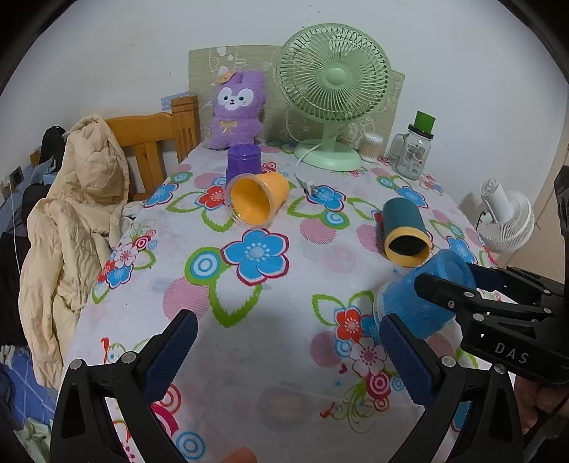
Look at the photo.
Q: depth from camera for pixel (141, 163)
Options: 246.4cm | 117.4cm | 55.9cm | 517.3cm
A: 55.9cm
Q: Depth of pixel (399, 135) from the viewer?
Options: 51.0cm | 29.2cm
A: 51.0cm
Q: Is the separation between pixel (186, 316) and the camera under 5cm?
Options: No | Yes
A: No
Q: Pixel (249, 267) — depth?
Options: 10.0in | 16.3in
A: 10.0in
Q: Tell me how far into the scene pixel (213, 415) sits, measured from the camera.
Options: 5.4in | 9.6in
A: 5.4in
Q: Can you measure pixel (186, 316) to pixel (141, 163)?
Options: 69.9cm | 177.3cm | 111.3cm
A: 69.9cm
